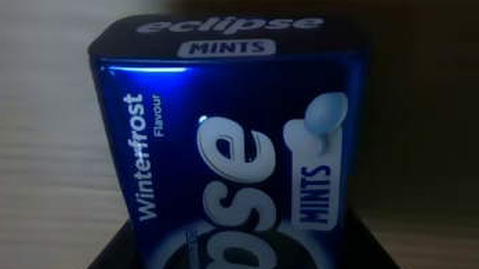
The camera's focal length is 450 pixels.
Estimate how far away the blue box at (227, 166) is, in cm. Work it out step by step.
Actual span ≈ 3.4 cm
Opposite edges: (115, 166), (349, 166)
Apparent span = 349 − 115 = 234 px
Distance from the camera = focal length × actual span / apparent span = 450 × 3.4 / 234 = 6.5 cm
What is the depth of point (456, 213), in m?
0.113
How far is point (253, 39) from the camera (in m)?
0.066
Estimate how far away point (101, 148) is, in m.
0.105
